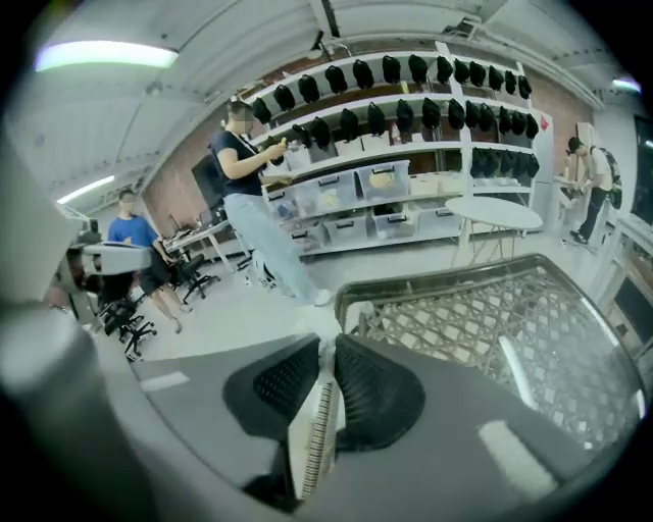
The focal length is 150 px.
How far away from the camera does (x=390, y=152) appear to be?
3.467 feet

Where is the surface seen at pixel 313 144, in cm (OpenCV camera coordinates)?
(-14.7, -100.4, 115.4)

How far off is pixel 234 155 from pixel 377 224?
120.0 cm

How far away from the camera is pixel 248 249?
2.555 meters

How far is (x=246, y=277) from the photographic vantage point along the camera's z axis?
5.927 ft

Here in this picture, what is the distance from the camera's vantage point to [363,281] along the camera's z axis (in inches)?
14.08

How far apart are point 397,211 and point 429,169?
0.742m

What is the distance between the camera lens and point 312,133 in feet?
3.333

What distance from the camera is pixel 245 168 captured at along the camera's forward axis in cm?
72.8

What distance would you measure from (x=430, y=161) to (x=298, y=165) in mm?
1475

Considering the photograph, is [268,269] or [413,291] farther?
[268,269]

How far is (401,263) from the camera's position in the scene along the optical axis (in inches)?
53.89

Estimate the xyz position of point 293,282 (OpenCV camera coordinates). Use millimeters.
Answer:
(-274, 178, 1102)

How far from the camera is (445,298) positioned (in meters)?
0.266

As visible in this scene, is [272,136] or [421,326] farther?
[272,136]

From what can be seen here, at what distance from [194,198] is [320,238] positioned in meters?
2.766

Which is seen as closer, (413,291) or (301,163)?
(413,291)

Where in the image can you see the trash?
(314, 433)
